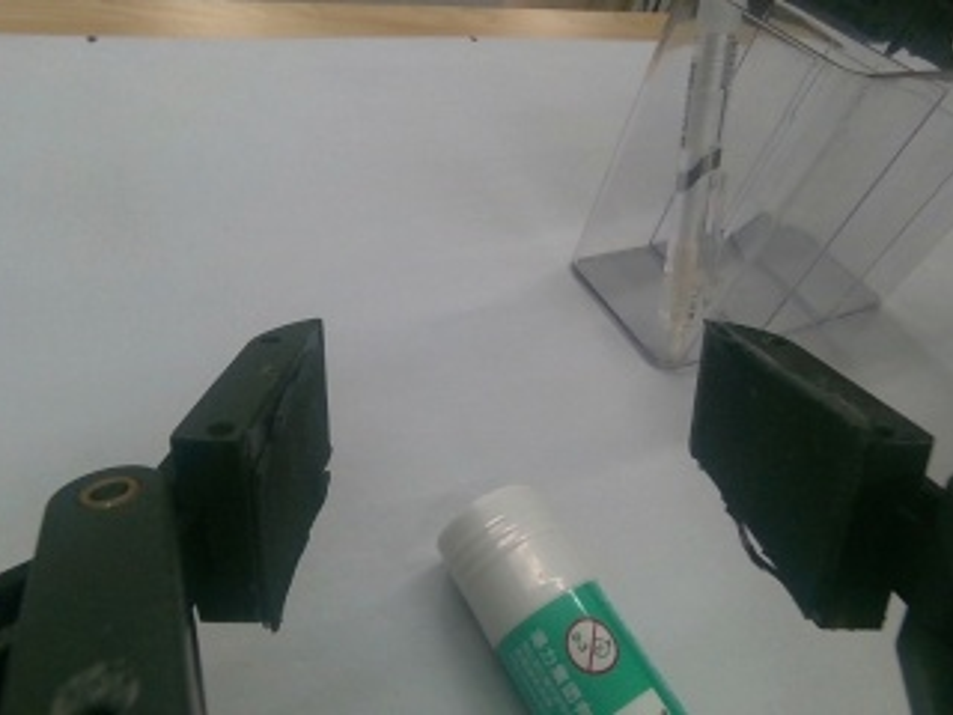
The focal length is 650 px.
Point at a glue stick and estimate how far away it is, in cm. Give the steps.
Position in the image: (564, 642)
Opposite edges: (502, 658), (602, 593)
Span in the image = √((602 - 502)² + (658 - 593)²) = 119 px
Physical span ≈ 2.4 cm
Depth = focal length × physical span / span in the image = 650 × 2.4 / 119 = 13.1 cm
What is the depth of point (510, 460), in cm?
17.9
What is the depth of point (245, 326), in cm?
19.4
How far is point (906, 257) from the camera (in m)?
0.235
